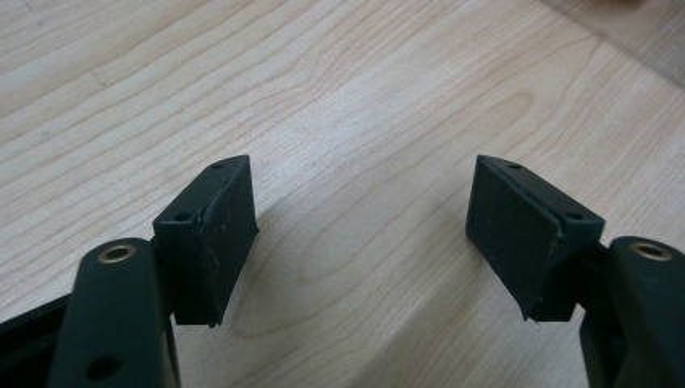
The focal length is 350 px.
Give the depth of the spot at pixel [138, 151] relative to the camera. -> 11.3 centimeters
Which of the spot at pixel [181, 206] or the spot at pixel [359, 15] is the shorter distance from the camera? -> The spot at pixel [181, 206]
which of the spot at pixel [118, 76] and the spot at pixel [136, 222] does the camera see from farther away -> The spot at pixel [118, 76]
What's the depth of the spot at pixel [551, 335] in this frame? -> 9.2 centimeters
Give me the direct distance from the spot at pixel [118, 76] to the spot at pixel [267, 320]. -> 10.3 centimeters
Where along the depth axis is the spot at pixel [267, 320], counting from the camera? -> 9.3 centimeters
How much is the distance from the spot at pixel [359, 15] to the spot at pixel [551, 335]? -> 13.1 centimeters
